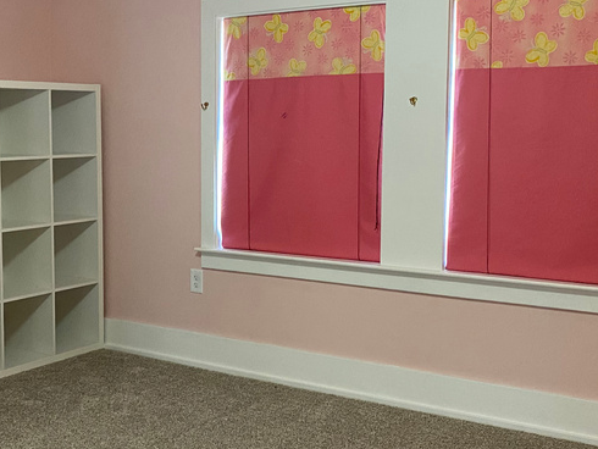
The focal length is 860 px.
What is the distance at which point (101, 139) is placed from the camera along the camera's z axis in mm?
4425

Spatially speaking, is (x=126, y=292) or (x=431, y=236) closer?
(x=431, y=236)

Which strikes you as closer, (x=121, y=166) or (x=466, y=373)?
(x=466, y=373)

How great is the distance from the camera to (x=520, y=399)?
350 cm

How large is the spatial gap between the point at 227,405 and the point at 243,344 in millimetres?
516

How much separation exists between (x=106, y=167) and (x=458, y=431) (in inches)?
87.6

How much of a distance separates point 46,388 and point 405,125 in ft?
6.38

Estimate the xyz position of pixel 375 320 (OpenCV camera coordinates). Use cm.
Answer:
(32, 41, 380)

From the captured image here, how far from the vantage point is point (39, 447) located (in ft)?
10.1

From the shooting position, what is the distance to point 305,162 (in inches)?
154

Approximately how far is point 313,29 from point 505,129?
0.95 meters

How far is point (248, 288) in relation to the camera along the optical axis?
411 cm

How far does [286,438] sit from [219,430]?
0.88ft

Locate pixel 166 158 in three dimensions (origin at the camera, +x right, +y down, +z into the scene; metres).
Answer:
(-0.67, -0.33, 4.28)

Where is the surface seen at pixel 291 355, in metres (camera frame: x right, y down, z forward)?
(-0.04, 0.60, 3.99)

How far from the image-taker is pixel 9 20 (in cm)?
438

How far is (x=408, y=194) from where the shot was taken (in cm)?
368

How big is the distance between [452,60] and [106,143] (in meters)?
1.88

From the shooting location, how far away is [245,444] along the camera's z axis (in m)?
3.21

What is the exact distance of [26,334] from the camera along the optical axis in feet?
14.0

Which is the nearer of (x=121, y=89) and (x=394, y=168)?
(x=394, y=168)
